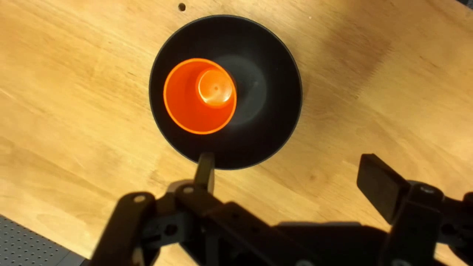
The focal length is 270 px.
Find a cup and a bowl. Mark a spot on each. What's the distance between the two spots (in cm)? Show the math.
Cup: at (185, 102), depth ≈ 33.1 cm
Bowl: at (275, 92), depth ≈ 34.1 cm
Offset across the image ≈ 11.2 cm
Depth offset = 34.1 - 33.1 = 1.0 cm
Straight-line distance = sqrt(offset across the image^2 + depth offset^2) = sqrt(11.2^2 + 1.0^2) = 11.2 cm
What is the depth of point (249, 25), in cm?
28.8
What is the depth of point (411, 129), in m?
0.347
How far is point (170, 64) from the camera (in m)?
0.306
